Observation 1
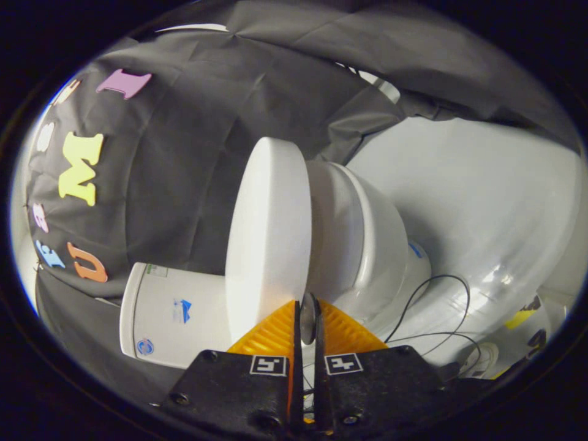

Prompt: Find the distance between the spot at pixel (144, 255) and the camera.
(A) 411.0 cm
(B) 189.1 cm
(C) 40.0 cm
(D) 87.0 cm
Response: D

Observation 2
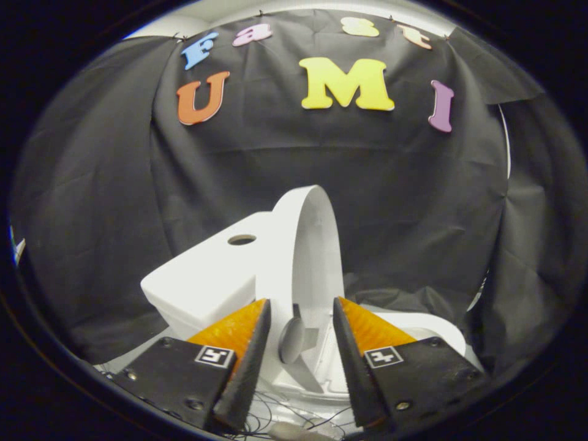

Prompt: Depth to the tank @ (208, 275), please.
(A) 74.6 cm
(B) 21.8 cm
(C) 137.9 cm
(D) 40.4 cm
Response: B

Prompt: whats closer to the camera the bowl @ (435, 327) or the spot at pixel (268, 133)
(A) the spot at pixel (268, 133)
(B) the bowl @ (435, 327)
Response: B

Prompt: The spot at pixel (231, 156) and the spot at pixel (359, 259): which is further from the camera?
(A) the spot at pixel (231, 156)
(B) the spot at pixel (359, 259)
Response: B

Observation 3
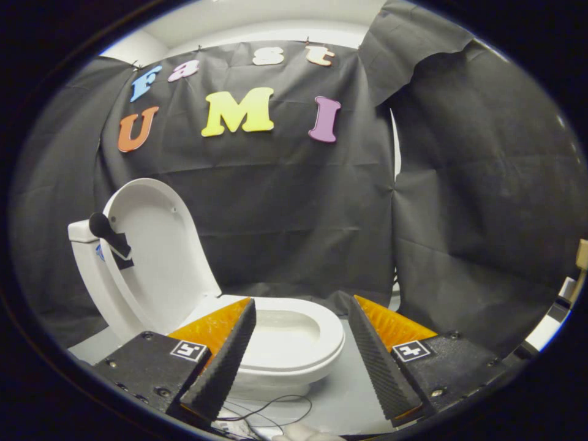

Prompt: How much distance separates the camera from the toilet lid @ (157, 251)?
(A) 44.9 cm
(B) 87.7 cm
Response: A

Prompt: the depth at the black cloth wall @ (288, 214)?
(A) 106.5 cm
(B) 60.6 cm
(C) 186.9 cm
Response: A

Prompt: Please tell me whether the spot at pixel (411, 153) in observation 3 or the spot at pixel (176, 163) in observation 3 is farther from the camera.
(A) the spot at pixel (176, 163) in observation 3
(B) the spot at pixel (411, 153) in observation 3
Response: A

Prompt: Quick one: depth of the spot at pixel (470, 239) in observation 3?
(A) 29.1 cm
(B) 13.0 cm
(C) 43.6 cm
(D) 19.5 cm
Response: C

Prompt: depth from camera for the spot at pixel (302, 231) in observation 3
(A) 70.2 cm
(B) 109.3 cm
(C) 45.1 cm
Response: B

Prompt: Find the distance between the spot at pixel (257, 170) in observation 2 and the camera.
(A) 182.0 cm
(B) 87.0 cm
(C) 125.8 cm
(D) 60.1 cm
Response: B

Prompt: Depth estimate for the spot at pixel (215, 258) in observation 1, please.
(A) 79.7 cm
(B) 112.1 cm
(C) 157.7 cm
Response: B

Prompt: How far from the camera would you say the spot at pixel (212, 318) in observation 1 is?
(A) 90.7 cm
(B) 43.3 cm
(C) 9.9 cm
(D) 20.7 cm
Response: B

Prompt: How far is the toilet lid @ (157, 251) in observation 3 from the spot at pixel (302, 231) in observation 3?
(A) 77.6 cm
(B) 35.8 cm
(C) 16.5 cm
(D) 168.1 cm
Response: A

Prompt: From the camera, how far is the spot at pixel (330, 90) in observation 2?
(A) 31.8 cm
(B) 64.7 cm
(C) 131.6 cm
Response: B

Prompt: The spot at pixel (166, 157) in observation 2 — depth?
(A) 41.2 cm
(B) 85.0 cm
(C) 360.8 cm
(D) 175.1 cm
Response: B

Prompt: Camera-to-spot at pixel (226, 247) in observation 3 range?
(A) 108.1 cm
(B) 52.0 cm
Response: A

